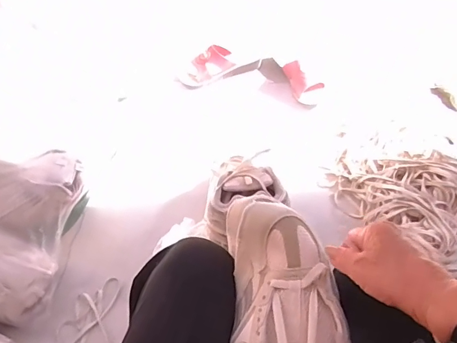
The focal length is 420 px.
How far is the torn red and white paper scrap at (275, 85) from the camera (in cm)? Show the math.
Endpoints: (188, 64), (324, 88)
Real span ~ 36.5 cm
Apparent span = sqrt((324 - 188)**2 + (88 - 64)**2) = 138 px
Distance from the camera = focal length * real span / apparent span = 420 * 36.5 / 138 = 111.1 cm
